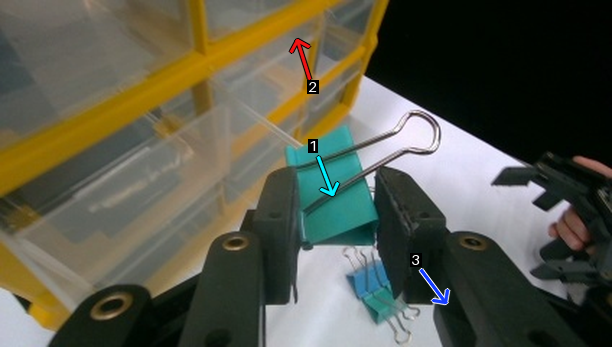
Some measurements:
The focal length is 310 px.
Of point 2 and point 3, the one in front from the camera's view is point 3.
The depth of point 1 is 9.4 cm.
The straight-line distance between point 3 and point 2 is 20.8 cm.
